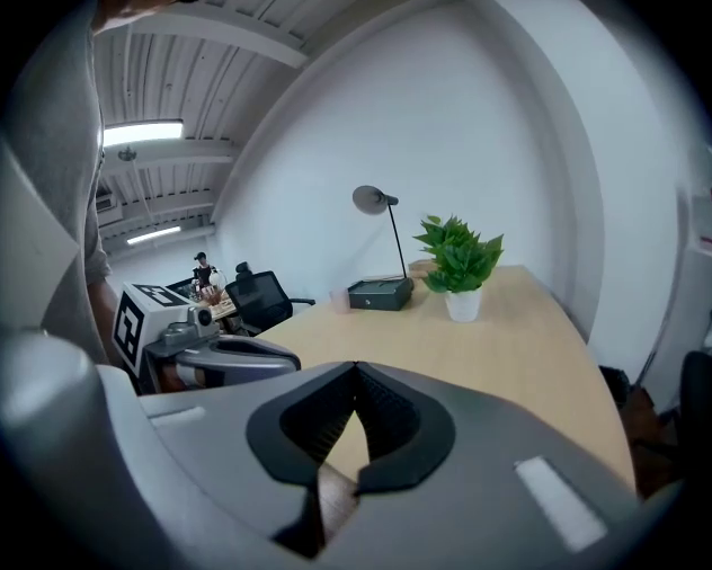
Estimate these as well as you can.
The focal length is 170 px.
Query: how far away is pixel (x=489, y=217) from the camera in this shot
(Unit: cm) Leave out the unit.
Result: 66.4
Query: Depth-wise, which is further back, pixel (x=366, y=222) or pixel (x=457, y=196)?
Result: pixel (x=366, y=222)
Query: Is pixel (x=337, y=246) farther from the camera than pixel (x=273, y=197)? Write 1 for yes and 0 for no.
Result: 0
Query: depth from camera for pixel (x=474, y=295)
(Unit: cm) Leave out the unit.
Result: 35.9
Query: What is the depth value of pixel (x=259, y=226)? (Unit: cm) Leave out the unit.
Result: 194.2
